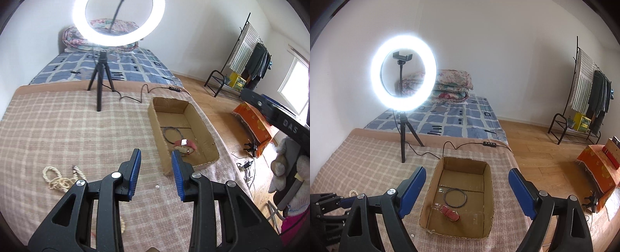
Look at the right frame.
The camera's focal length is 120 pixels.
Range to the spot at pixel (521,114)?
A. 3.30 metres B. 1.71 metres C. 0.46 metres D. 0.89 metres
B. 1.71 metres
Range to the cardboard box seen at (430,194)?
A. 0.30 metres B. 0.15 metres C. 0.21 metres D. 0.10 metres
A. 0.30 metres
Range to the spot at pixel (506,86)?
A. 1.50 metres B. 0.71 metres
A. 1.50 metres
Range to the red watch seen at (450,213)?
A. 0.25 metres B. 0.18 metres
A. 0.25 metres
